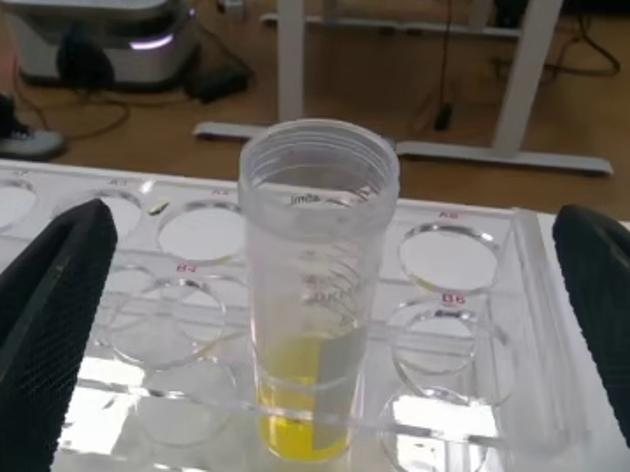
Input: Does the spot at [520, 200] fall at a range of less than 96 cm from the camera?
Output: no
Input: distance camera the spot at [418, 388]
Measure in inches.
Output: 7.3 in
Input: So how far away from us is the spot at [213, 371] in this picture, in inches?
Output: 7.7 in
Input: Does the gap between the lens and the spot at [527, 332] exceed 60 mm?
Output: yes
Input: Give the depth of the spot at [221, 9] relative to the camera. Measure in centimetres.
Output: 251.0 cm
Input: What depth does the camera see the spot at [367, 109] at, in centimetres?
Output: 186.5 cm
